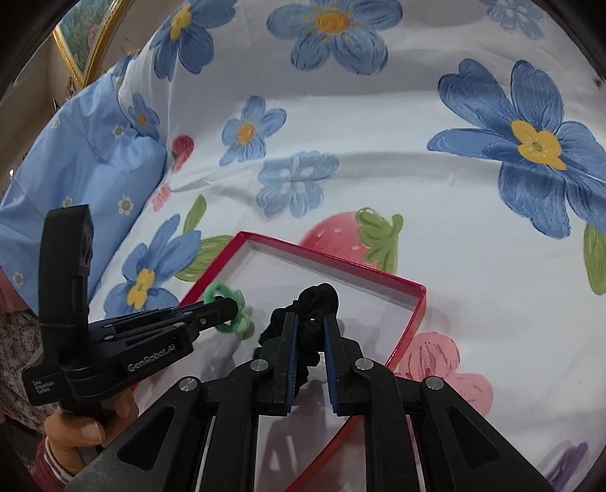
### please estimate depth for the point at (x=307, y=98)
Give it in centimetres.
28.2 centimetres

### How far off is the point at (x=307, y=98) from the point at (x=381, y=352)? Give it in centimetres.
33.3 centimetres

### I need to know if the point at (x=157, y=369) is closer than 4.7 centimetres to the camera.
No

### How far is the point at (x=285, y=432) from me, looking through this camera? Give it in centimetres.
12.8 centimetres

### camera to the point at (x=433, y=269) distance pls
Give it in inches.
5.9 inches

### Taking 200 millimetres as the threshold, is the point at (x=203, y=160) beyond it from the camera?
Yes

